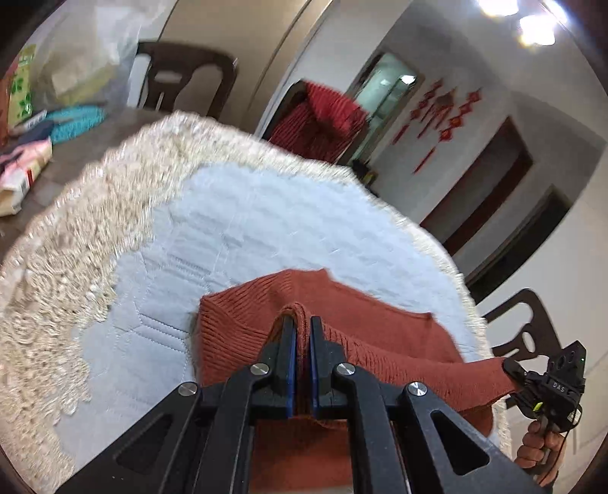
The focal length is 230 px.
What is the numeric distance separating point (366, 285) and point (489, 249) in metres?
2.908

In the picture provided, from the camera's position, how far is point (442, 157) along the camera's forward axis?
1.937m

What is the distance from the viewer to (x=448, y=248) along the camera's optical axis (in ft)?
8.838

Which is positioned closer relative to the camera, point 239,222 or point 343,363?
point 343,363

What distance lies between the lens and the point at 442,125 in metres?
1.953

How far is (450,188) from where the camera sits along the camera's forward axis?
1.963 metres

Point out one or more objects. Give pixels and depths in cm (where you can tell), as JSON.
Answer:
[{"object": "pale blue quilted cloth", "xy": [236, 235], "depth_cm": 23.7}, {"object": "rust-red knitted garment", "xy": [357, 342]}]

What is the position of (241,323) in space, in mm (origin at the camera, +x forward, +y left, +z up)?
(162, 42, -45)

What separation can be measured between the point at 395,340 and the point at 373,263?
0.422 ft

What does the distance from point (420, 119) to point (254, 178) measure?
311.5 cm

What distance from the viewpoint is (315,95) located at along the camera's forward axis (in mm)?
762

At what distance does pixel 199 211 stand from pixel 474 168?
3319mm

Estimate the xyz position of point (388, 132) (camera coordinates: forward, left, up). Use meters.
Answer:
(2.830, -1.267, 1.864)

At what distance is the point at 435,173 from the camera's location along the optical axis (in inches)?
79.01

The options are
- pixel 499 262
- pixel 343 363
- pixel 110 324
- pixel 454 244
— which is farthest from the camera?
pixel 454 244

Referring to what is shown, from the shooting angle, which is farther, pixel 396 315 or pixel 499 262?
pixel 499 262

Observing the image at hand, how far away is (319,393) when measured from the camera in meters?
0.072

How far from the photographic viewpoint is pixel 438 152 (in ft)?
6.563
